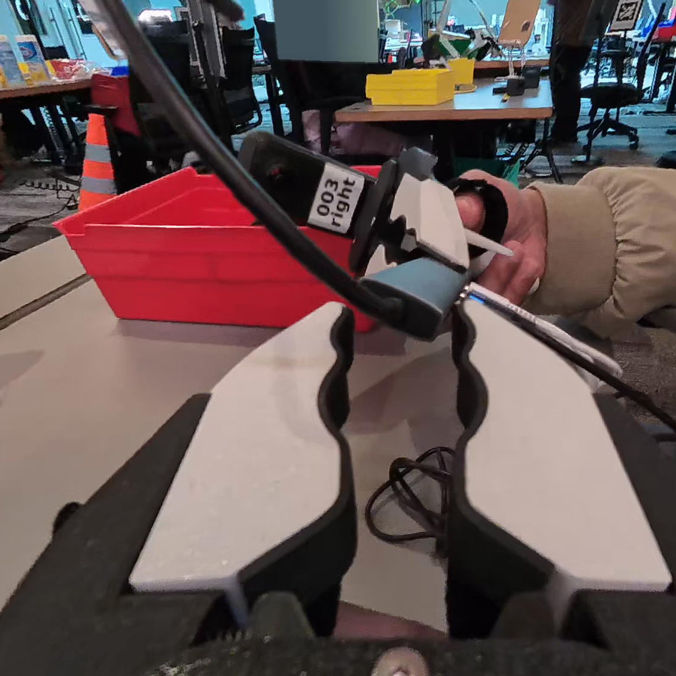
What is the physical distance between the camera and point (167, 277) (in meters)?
0.467

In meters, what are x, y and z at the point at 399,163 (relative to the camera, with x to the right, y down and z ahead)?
(0.038, -0.102, 0.281)

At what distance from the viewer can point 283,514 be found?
2.82 inches

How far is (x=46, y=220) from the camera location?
3.496 m

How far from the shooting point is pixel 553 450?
0.076m

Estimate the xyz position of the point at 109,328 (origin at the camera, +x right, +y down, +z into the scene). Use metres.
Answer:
(-0.218, -0.009, 0.514)

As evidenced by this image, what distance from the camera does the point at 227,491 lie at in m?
0.077

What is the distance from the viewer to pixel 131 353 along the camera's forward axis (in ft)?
1.519

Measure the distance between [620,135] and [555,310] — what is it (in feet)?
15.300

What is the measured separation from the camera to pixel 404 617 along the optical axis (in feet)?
0.714

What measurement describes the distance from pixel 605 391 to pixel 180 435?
32.7cm

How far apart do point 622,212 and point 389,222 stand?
6.87 inches

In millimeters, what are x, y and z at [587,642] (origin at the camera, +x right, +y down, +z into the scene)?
(32, 39, 57)

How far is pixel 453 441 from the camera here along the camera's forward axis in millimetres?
306

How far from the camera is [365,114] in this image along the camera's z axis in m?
1.703
